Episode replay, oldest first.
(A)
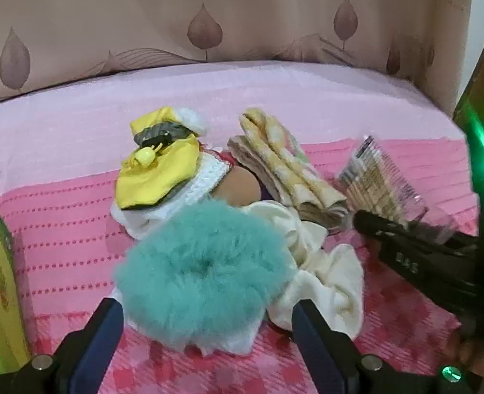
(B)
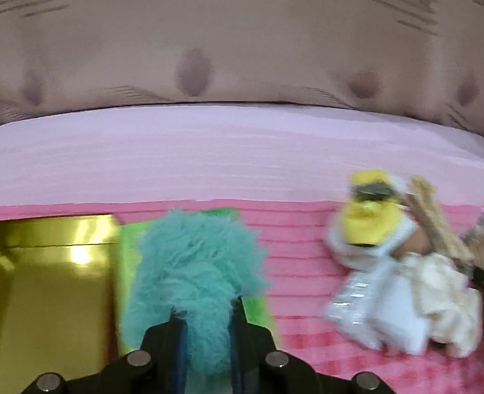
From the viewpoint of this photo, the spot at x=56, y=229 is 24.7 centimetres away.
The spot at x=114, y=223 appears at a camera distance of 24.0 centimetres.
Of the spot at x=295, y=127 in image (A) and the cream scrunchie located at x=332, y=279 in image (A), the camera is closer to the cream scrunchie located at x=332, y=279 in image (A).
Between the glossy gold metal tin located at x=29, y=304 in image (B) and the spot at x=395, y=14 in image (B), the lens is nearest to the glossy gold metal tin located at x=29, y=304 in image (B).
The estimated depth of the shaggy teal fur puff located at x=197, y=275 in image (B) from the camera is 12.4 centimetres.
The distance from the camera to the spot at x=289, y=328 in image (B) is 23.1 centimetres.
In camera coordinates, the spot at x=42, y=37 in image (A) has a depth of 29.3 centimetres.
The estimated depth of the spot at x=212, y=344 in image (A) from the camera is 14.6 centimetres.
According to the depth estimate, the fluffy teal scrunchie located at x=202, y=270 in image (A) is 13.8 centimetres from the camera.
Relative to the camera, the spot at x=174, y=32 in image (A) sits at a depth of 37.3 centimetres.
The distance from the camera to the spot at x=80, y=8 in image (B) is 32.3 centimetres.
